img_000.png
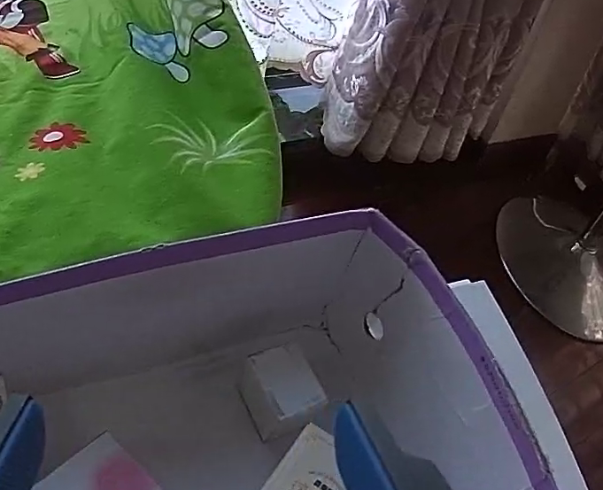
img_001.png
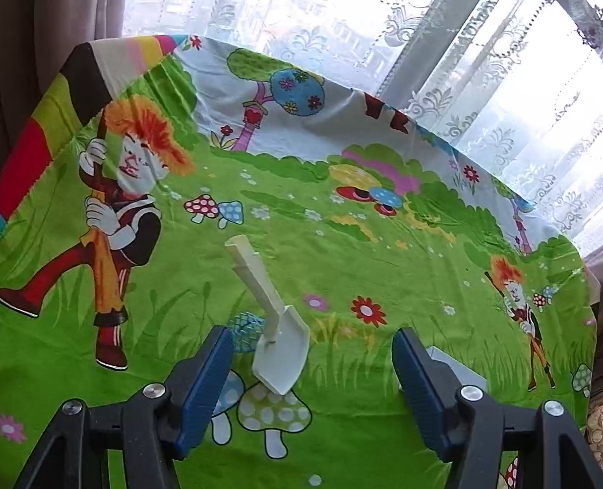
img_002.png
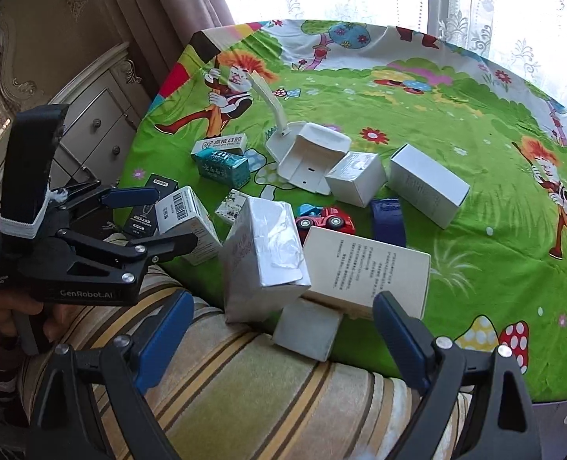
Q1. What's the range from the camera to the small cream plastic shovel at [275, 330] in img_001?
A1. 0.206 m

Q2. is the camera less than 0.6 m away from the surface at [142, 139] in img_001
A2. yes

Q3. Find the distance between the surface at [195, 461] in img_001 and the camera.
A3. 0.164 m

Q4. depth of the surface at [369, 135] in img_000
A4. 1.122 m

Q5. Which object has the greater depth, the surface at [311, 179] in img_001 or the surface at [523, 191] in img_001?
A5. the surface at [523, 191] in img_001

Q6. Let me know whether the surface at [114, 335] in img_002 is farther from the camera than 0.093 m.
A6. yes

